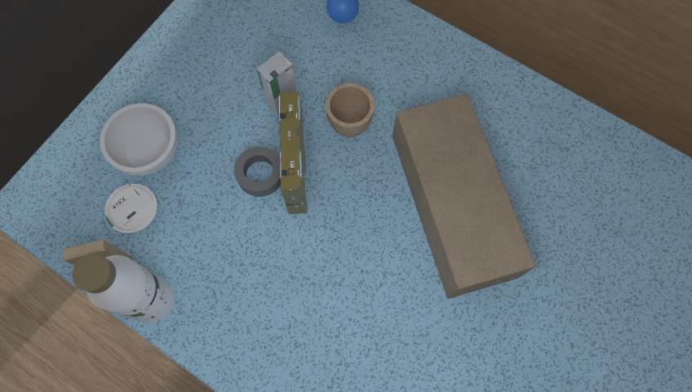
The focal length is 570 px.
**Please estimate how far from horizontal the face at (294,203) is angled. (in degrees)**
about 90 degrees

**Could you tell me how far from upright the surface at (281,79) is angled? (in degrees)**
about 0 degrees

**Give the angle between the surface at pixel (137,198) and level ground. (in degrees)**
about 0 degrees

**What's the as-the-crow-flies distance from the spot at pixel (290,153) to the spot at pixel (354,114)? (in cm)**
about 13.0 centimeters

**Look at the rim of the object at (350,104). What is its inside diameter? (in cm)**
about 4.3 centimeters

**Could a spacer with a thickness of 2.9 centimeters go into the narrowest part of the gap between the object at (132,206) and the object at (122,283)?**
yep

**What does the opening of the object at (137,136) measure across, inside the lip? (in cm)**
about 7.1 centimeters

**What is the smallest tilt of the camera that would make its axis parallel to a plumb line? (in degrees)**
about 18 degrees

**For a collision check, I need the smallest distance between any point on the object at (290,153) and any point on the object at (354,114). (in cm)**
about 2.6 centimeters

